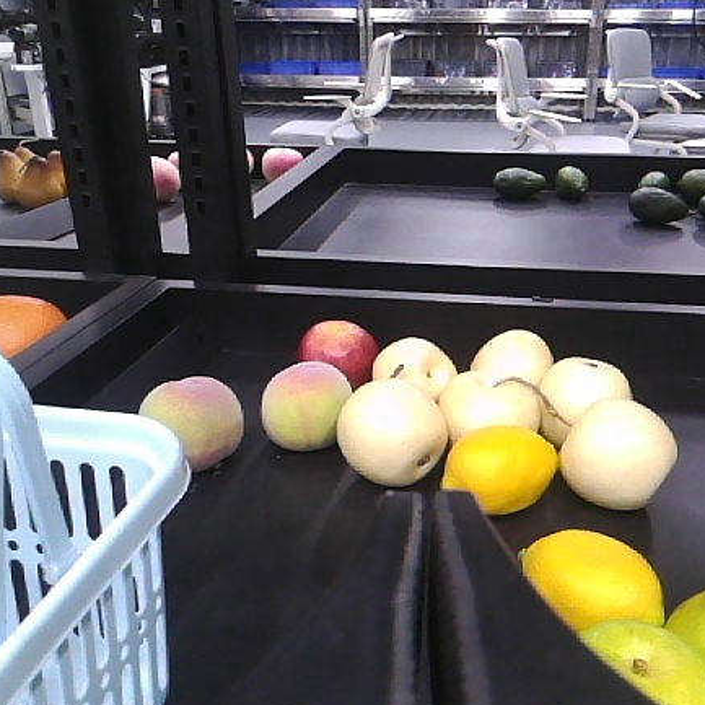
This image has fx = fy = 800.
If this photo were flipped top to bottom, which half would the basket near x=38, y=505 appear in, left or right? left
For a grab at the centre of this view, which way would the grab be too far relative to the basket near x=38, y=505, right or left? right
